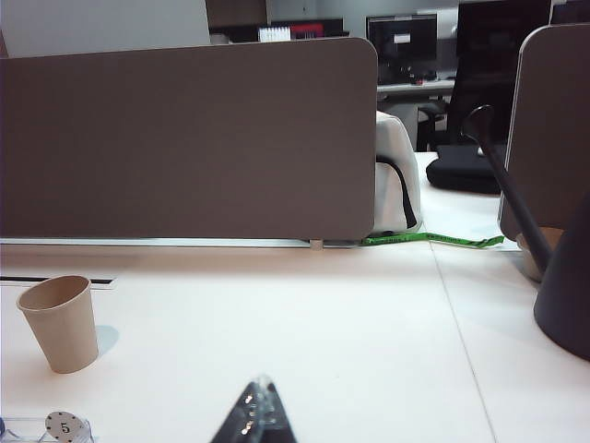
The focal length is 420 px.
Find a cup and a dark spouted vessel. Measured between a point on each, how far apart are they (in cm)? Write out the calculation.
Cup: pixel (59, 322), depth ≈ 45.0 cm
Dark spouted vessel: pixel (563, 294), depth ≈ 46.9 cm
Offset in the image plane ≈ 55.1 cm
Depth offset = 46.9 − 45.0 = 1.9 cm
Straight-line distance = √(offset in the image plane² + depth offset²) = √(55.1² + 1.9²) = 55.1 cm
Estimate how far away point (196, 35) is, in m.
1.641
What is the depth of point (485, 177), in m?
0.948
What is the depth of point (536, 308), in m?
0.527
